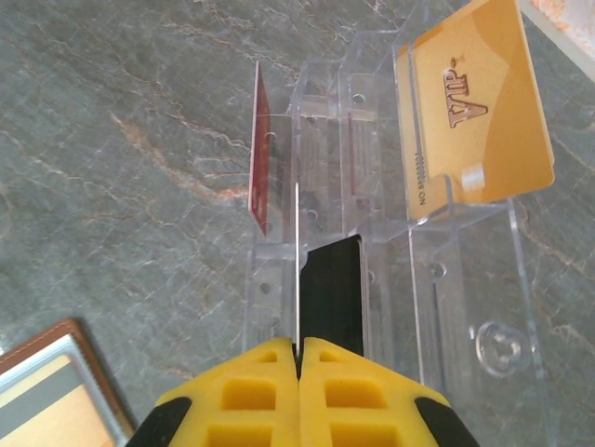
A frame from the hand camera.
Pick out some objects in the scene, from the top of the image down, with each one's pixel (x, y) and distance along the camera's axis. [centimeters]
- gold VIP card: [471, 114]; 15.0 cm
- black card: [330, 304]; 15.4 cm
- clear acrylic card holder: [447, 307]; 21.5 cm
- brown leather wallet: [71, 327]; 19.5 cm

